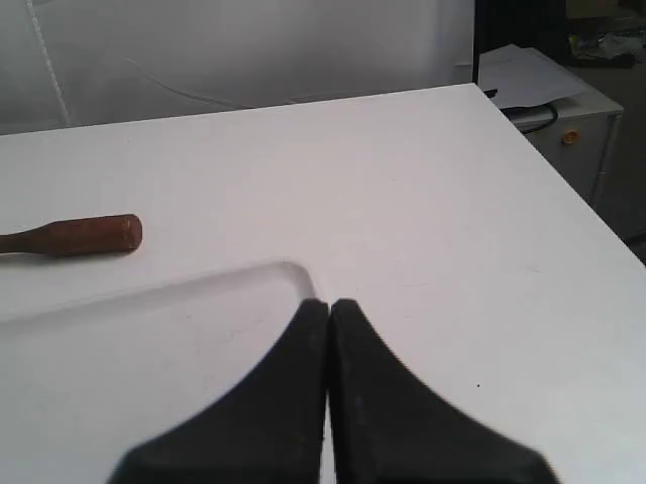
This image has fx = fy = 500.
* **pixel <268, 197>–the cabinet at <575, 112> distance:** 82 centimetres
* **farthest of pixel <341, 258> and the cabinet at <575, 112>:** The cabinet at <575, 112>
* **pixel <189, 79> depth:** 76 centimetres
* **greater camera distance (pixel <380, 254>, pixel <196, 78>):** Pixel <196, 78>
* **pixel <196, 78> distance from pixel <443, 296>:** 55 centimetres
* **pixel <508, 113> vs pixel <268, 197> farther:** Pixel <508, 113>
* **depth reading for pixel <443, 296>:** 37 centimetres
